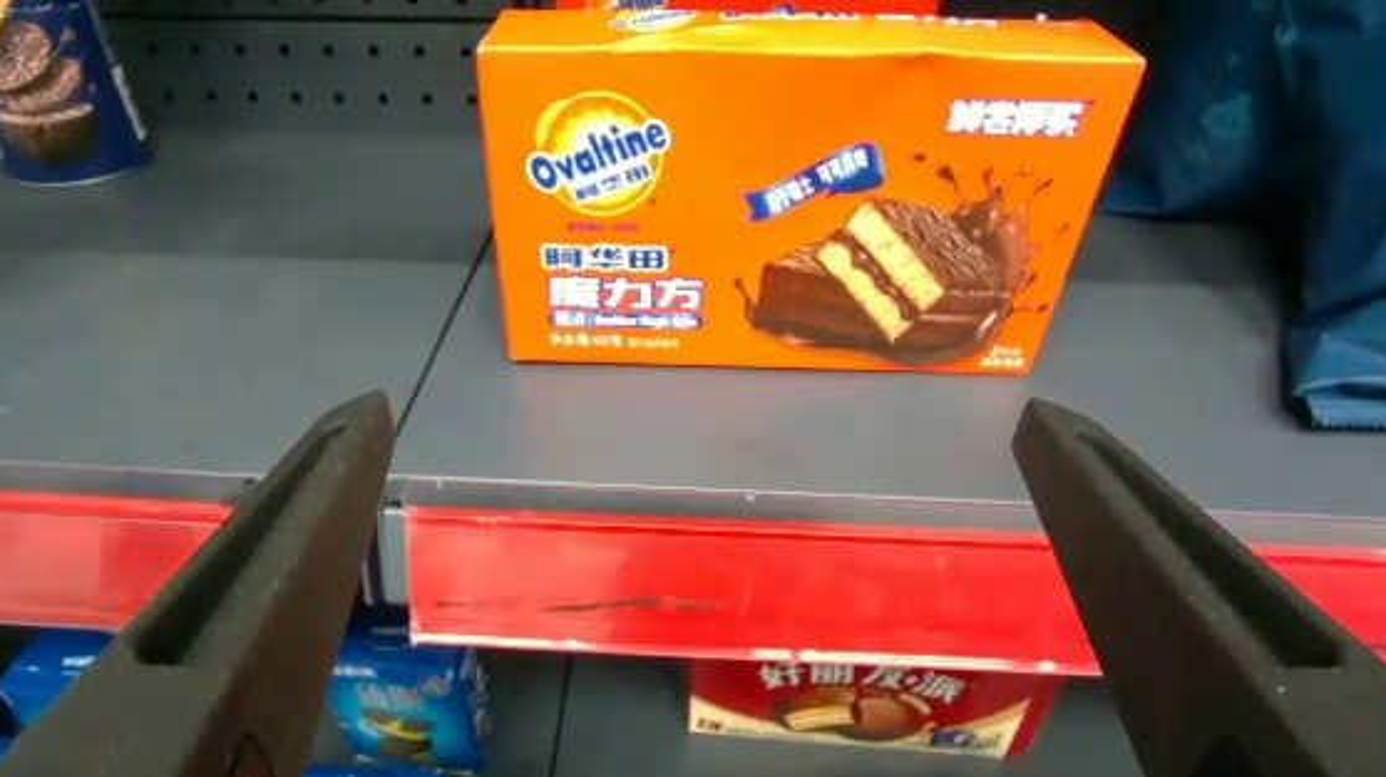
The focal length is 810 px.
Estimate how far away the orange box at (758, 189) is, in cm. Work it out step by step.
True size: about 18.4 cm
Edge pixels: (489, 182), (1093, 198)
Size in pixels = sqrt((1093 - 489)^2 + (198 - 182)^2) = 604 px
Distance from the camera = focal length * true size / size in pixels = 810 * 18.4 / 604 = 24.7 cm
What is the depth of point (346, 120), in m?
0.46
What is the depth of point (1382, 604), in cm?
23.1
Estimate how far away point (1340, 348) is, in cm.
26.2
